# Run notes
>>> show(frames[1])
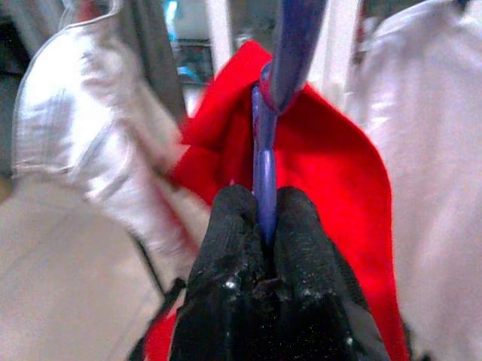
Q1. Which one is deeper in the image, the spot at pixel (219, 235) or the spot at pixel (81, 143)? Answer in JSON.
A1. {"answer": "spot at pixel (81, 143)"}

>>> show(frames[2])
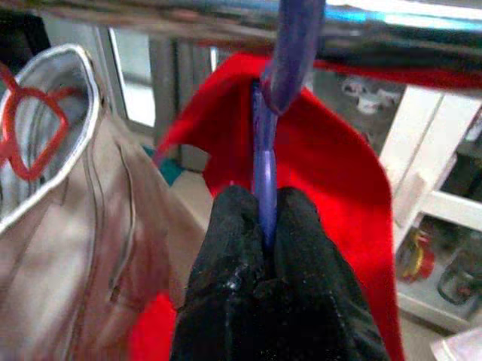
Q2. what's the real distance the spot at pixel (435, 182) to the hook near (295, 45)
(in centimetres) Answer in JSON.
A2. {"answer_cm": 67.3}

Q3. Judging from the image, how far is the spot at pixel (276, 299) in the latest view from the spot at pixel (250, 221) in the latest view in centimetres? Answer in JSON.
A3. {"answer_cm": 2.0}

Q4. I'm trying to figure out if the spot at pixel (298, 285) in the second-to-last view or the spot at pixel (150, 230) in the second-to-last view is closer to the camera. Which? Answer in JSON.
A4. {"answer": "spot at pixel (298, 285) in the second-to-last view"}

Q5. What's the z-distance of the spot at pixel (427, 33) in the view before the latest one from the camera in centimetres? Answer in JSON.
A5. {"answer_cm": 33.5}

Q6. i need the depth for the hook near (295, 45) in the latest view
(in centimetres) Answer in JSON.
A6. {"answer_cm": 6.0}

